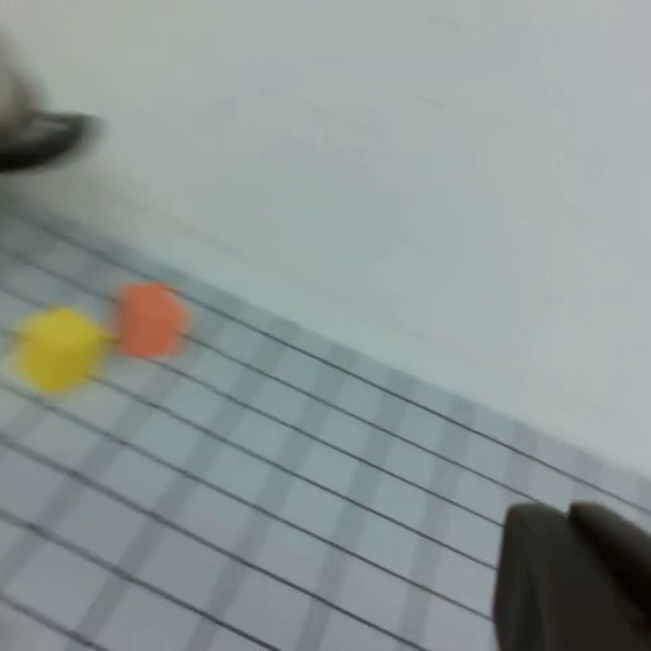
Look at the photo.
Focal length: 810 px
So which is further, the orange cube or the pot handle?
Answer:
The orange cube is the farther one.
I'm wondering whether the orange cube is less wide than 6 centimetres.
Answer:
Yes
